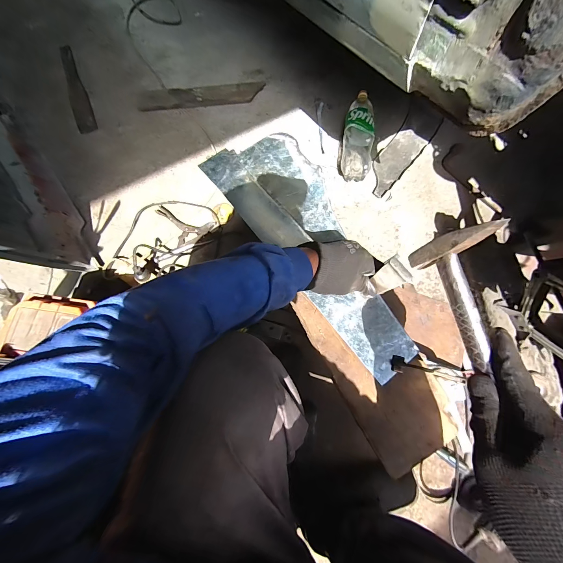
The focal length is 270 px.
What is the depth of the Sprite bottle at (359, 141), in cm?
88.4
